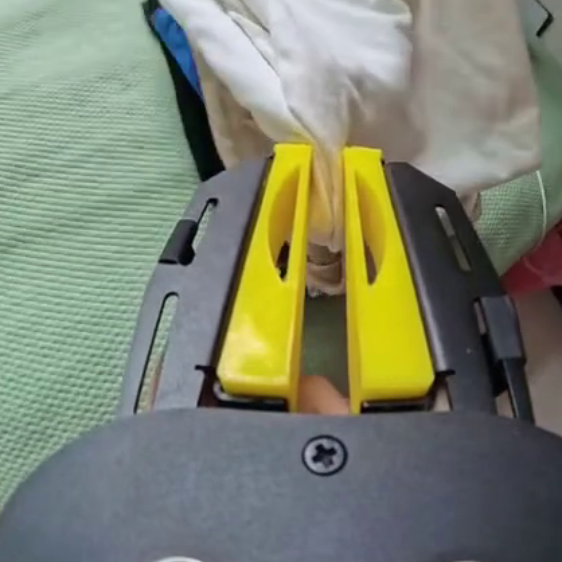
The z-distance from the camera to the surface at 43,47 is 35.5cm.
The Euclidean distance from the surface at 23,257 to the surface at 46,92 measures 18.9cm.
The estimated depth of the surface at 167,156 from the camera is 36.3cm.
